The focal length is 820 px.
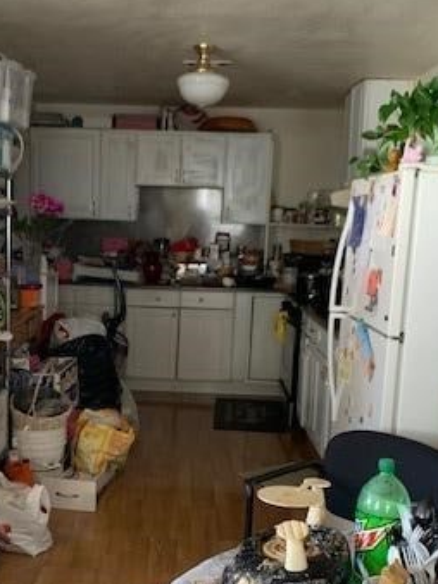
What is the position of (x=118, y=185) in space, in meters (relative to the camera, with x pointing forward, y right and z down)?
(6.53, -0.80, -0.84)

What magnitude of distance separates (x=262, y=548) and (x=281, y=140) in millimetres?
5498

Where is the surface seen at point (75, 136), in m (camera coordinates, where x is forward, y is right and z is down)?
(6.46, -1.13, -1.21)

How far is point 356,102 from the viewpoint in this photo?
543cm

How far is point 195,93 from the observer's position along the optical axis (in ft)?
12.8

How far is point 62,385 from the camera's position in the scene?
14.9 ft

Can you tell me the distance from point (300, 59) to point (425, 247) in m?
2.15

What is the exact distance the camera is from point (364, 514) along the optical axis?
69.6 inches

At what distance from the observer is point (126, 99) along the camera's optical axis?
644 cm

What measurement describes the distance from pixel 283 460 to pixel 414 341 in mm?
2123

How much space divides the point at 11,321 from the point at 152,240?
288cm

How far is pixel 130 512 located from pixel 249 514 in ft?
5.13

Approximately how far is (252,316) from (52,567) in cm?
339

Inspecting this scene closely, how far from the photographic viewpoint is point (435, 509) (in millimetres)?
2384

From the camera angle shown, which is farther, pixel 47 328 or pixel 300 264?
pixel 300 264

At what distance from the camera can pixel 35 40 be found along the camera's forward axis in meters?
4.30

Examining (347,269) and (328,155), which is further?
(328,155)

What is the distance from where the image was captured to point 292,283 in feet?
20.3

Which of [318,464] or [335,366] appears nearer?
[318,464]

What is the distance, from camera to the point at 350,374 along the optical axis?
359 centimetres

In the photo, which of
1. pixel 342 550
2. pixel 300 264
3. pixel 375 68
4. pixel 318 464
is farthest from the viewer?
pixel 300 264

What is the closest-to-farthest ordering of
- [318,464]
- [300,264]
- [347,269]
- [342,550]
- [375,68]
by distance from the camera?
[342,550]
[318,464]
[347,269]
[375,68]
[300,264]

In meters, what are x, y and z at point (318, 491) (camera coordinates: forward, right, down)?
(1.80, 0.22, 0.44)
